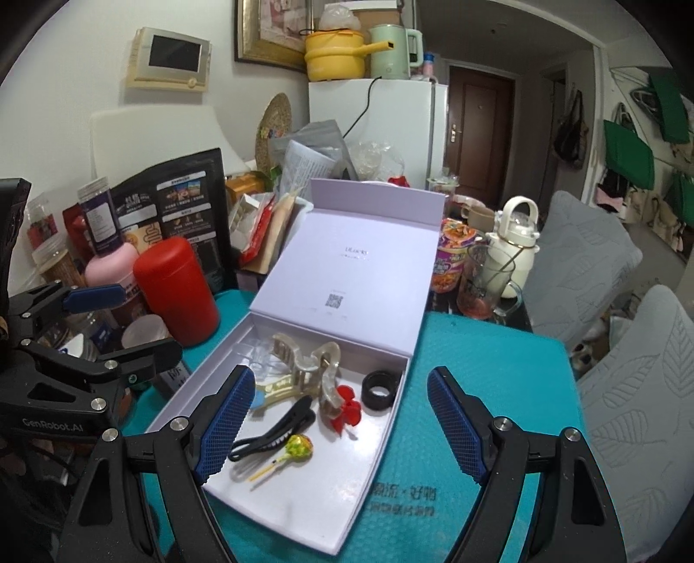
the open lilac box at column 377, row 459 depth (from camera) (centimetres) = 20.4
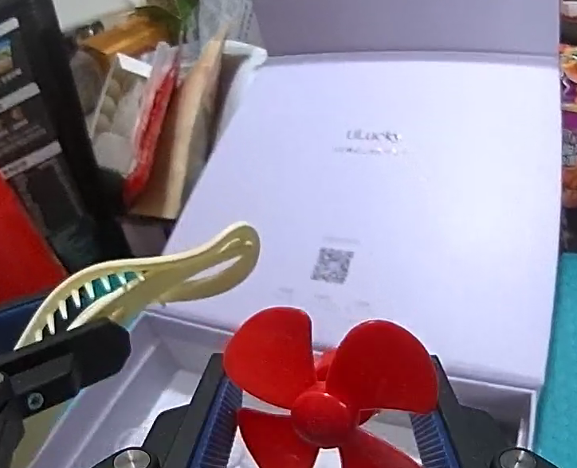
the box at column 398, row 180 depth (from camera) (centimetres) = 26.5
